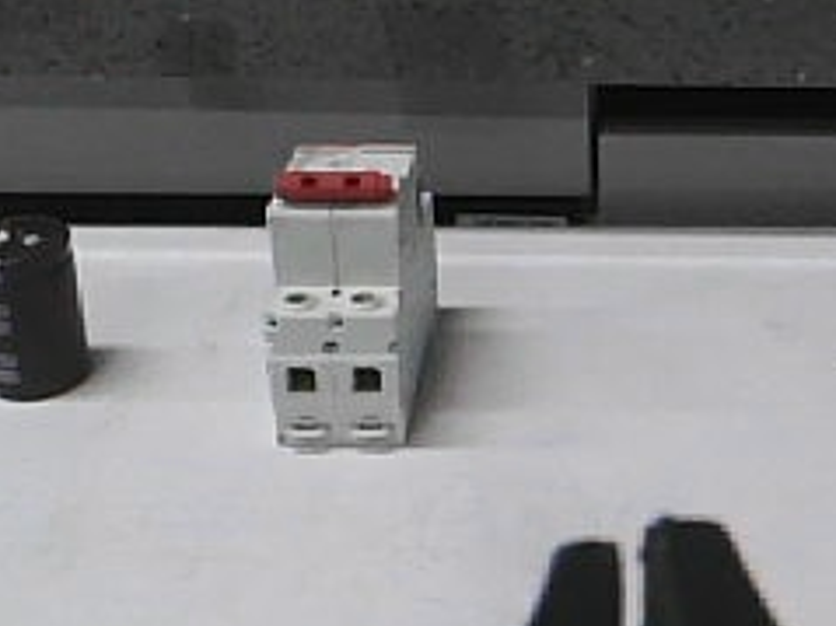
1. Need the white breaker's length. Give it in meters. Just the number.
0.083
2. Give the depth of the small black cylinder relative to the camera. Give it in meters. Just the number.
0.482
3. How much distance separates the camera from the white breaker? Give it in meters. Just the number.
0.452
